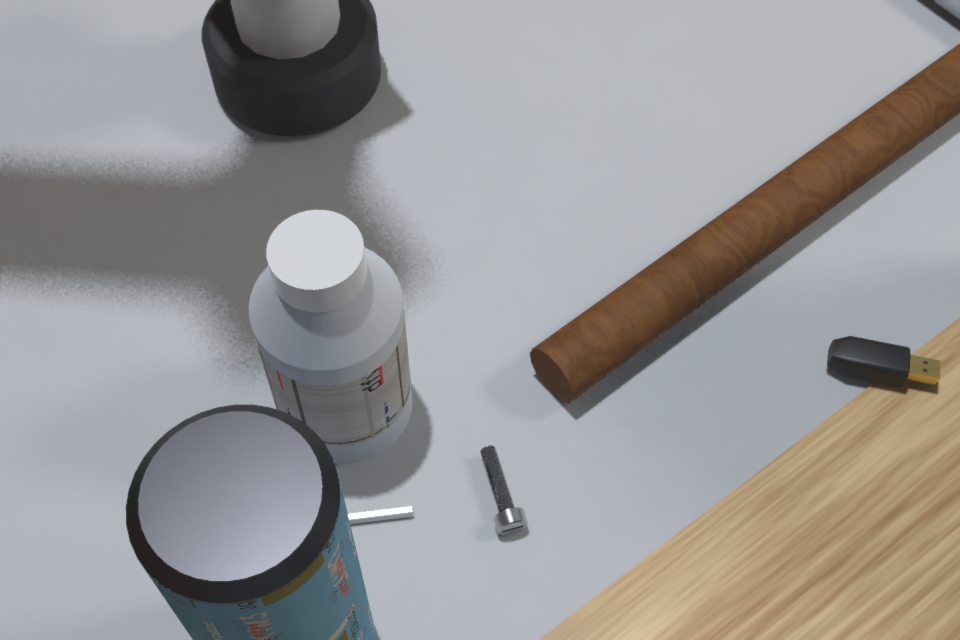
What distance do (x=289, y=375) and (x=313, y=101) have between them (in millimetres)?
158

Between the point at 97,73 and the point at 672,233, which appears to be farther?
the point at 97,73

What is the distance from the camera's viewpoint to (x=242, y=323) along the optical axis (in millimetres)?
477

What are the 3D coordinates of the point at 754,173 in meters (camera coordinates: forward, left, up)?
(0.517, -0.118, 0.063)

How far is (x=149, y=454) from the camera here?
11.93 inches

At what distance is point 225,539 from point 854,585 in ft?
0.776

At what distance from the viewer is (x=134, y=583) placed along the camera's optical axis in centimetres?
42.1

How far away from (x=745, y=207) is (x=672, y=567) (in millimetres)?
147

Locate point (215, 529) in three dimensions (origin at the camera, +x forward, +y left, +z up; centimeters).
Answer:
(29.0, 6.4, -5.1)

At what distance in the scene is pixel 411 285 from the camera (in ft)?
1.596

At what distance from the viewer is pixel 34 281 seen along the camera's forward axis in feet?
1.597

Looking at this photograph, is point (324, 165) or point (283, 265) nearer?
point (283, 265)

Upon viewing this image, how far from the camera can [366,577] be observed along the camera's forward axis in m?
0.423

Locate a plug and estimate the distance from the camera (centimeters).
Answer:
(880, 362), 45.3 centimeters

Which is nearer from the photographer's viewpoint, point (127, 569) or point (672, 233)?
point (127, 569)

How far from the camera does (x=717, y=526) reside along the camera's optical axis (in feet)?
1.417

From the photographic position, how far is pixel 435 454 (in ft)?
1.469

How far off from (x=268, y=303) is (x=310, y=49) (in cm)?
16.1

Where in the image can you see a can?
[248, 529]
